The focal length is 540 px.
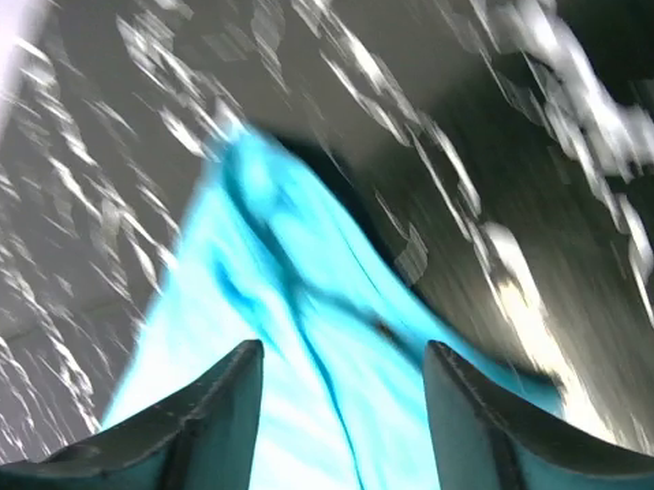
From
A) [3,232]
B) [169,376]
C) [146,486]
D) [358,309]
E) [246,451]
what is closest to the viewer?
[146,486]

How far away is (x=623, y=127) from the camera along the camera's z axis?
169 mm

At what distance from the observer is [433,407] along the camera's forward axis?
12.7 centimetres

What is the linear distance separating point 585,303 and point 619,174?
0.159ft

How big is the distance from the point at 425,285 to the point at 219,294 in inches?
4.83

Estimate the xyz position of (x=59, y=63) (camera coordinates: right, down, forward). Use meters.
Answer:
(-0.171, -0.116, 0.356)

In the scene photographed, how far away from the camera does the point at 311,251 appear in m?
0.263

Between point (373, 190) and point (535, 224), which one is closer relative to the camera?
point (535, 224)

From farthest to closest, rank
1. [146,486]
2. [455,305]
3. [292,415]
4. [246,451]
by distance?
[292,415] > [455,305] > [246,451] > [146,486]

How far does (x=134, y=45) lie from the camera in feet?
1.002

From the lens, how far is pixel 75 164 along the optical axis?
0.381m

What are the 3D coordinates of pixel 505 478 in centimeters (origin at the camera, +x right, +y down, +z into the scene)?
(2.4, 3.2, 6.9)

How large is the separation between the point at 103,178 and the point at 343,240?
199 millimetres

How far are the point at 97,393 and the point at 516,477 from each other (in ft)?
1.583

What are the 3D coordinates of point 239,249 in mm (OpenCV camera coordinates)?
(-45, 2, 278)

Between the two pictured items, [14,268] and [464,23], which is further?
[14,268]

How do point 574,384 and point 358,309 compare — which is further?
point 358,309

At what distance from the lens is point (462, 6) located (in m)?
0.190

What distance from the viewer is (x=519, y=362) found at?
21.4cm

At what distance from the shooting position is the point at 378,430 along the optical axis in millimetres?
265

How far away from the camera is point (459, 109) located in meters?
0.201

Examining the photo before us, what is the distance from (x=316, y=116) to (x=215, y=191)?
7.4 cm

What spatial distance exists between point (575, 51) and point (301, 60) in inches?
4.50
